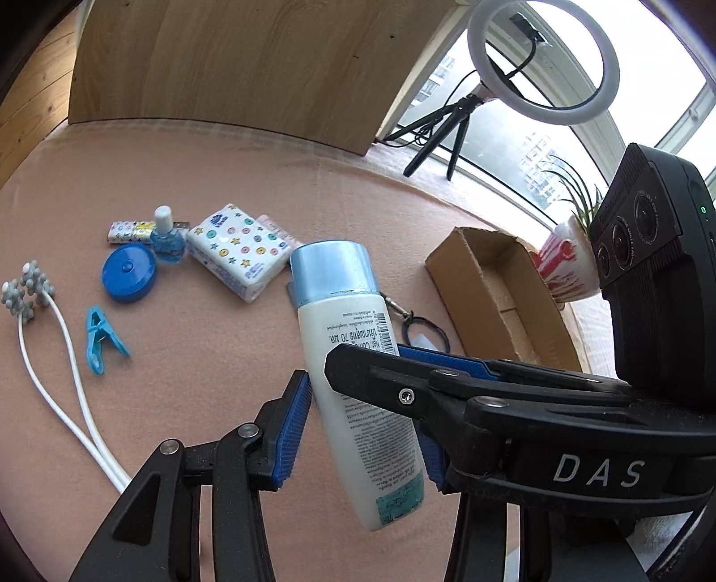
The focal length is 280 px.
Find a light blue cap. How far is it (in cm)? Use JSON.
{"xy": [324, 267], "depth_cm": 12.4}
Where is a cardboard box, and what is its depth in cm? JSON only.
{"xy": [496, 310], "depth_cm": 24.9}
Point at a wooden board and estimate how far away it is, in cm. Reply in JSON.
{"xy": [312, 69], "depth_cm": 27.8}
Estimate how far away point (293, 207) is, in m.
0.281
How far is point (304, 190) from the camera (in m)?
0.302
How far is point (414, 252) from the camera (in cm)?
33.4
